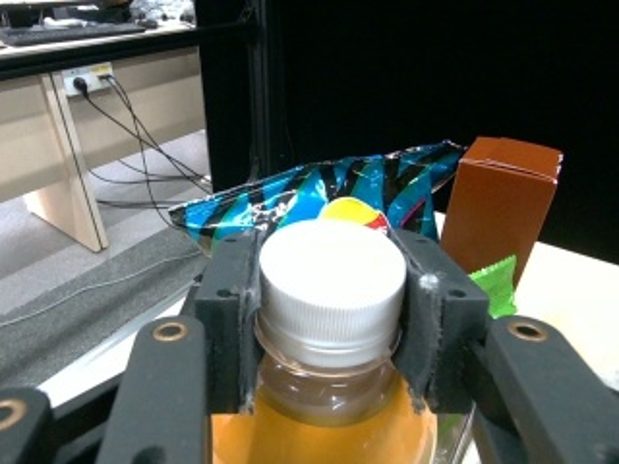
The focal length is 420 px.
quick q: the spot at pixel <117, 22> under 4000 mm from the cam?
[A] No
[B] Yes
-> B
What's the range from the camera to the spot at pixel <306, 385>?
[A] 82 mm
[B] 169 mm
-> A
So is the spot at pixel <345, 53> further from the camera than 500 mm, would you say?
[A] Yes
[B] No
-> A
How far is the spot at pixel <250, 84> from where the picture was taken?
[A] 1340 mm
[B] 2340 mm
-> A
